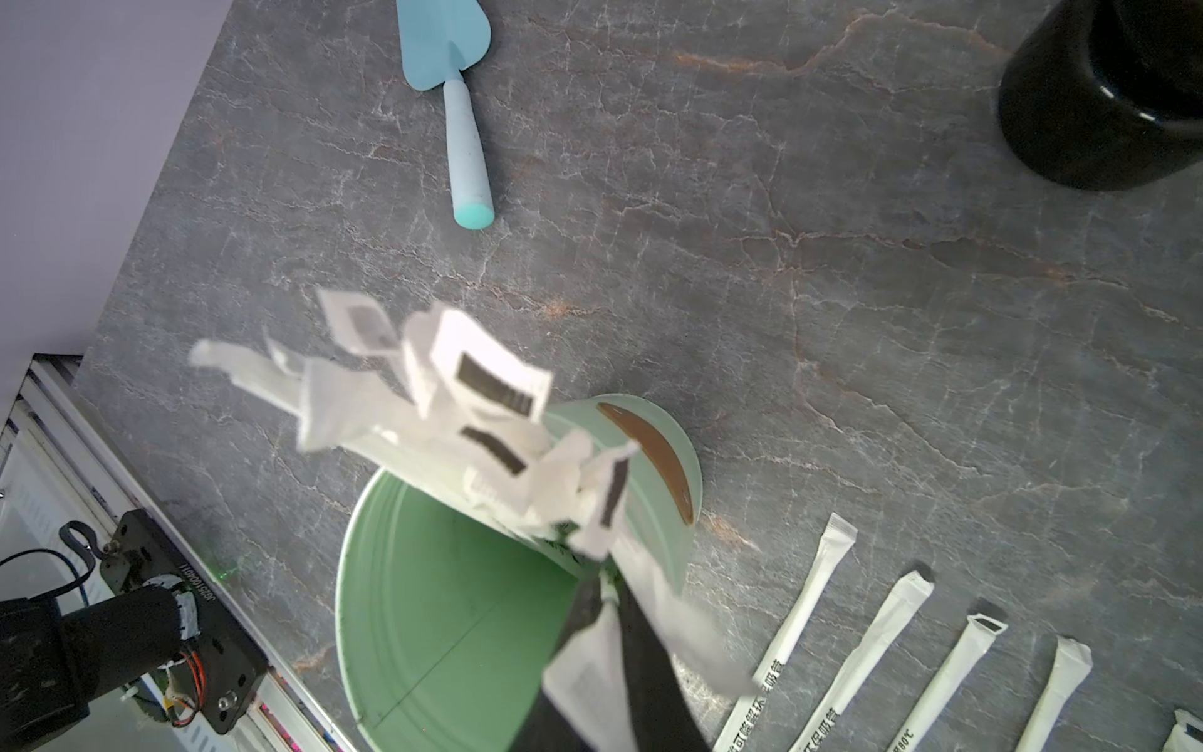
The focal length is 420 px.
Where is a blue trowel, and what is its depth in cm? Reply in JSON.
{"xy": [445, 27], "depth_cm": 30.0}
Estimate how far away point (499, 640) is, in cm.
18.2
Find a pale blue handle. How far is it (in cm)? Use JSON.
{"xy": [465, 155], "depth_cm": 27.8}
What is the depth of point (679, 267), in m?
0.260
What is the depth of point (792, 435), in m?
0.239
